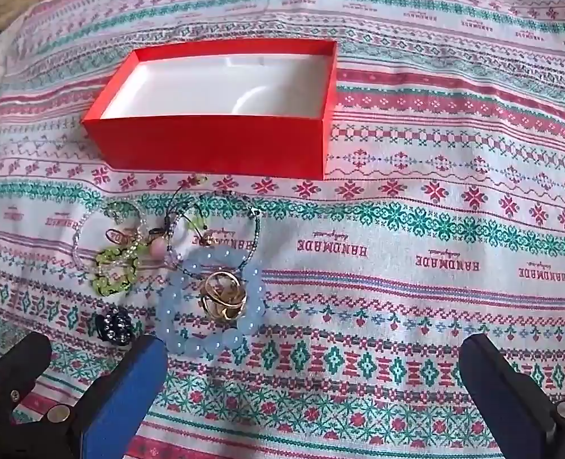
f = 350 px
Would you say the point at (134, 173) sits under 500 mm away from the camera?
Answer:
Yep.
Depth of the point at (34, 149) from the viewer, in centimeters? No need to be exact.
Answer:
28 cm.
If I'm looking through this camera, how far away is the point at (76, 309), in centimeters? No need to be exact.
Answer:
21 cm.
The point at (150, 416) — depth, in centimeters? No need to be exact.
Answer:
17 cm.
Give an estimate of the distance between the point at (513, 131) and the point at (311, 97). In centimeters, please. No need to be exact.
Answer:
18 cm.
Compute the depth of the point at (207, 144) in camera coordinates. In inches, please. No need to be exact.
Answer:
9 in.
